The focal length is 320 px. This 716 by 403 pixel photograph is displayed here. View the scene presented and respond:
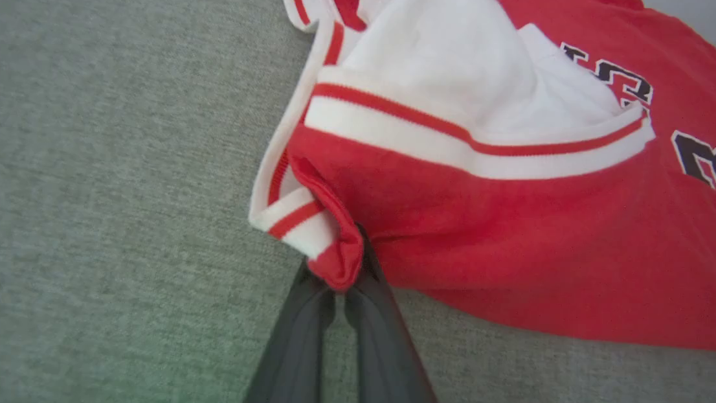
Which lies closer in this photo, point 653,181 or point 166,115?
point 166,115

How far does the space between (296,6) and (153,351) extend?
0.14m

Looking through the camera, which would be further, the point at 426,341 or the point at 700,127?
the point at 700,127

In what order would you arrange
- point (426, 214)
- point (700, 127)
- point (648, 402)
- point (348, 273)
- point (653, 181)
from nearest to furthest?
point (348, 273) < point (426, 214) < point (648, 402) < point (653, 181) < point (700, 127)

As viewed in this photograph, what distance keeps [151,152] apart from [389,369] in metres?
0.10

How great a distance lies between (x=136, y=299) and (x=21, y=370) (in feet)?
0.11

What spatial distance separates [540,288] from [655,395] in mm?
67

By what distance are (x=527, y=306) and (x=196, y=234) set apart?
114 mm

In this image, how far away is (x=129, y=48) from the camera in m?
0.11

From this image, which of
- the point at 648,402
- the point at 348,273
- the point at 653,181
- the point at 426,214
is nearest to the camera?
the point at 348,273

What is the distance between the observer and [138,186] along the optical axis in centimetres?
9.7

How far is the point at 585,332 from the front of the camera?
121 millimetres

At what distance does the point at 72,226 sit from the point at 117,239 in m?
0.01

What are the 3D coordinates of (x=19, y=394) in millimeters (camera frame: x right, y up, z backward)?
(-89, -51, -78)

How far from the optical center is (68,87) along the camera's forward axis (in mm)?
102

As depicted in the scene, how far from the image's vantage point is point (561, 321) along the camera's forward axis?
11.9 centimetres

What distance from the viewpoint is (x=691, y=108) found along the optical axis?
0.19 m

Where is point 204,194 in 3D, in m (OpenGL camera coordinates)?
(-0.049, 0.002, -0.101)

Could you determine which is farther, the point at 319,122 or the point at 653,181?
the point at 653,181

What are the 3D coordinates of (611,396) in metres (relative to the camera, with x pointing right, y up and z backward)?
(0.093, -0.071, -0.117)

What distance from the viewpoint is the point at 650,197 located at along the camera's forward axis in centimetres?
14.1

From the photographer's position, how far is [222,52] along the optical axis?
119 mm

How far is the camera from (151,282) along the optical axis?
0.09 metres
